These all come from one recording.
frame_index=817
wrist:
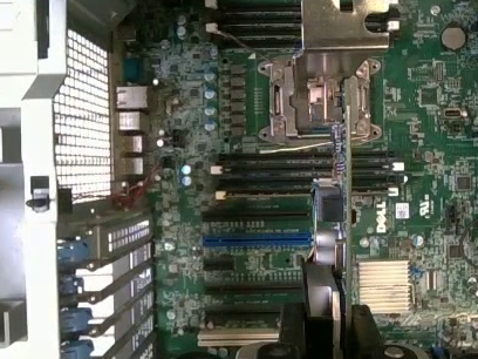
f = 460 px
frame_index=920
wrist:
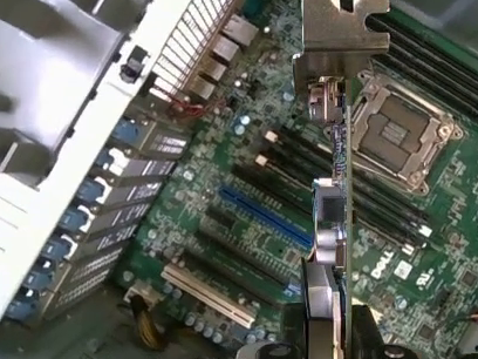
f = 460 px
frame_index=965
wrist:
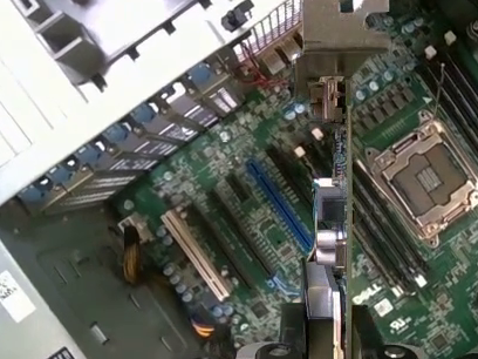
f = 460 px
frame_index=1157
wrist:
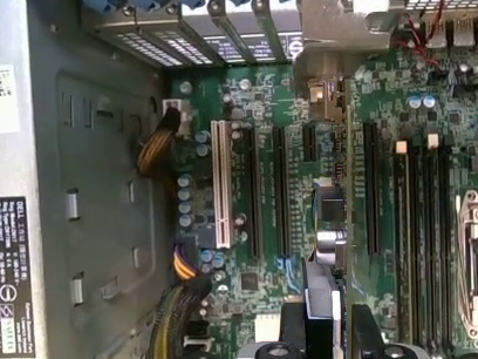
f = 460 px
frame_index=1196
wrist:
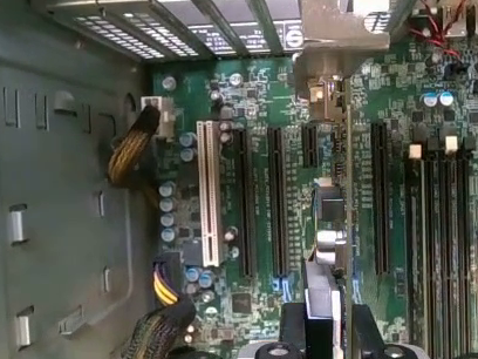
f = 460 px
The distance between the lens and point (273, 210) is 0.279 m.
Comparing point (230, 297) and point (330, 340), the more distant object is point (230, 297).
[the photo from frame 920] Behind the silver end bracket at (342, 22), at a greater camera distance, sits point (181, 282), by 0.241 m.
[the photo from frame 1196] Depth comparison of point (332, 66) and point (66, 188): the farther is point (66, 188).
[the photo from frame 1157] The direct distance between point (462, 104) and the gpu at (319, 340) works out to 0.218 m.
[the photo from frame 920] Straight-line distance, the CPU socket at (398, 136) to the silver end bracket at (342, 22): 0.250 m.
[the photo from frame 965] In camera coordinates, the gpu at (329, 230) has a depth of 0.166 m.
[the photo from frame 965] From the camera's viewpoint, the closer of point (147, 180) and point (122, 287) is point (122, 287).
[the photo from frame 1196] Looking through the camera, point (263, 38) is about 0.241 m away.
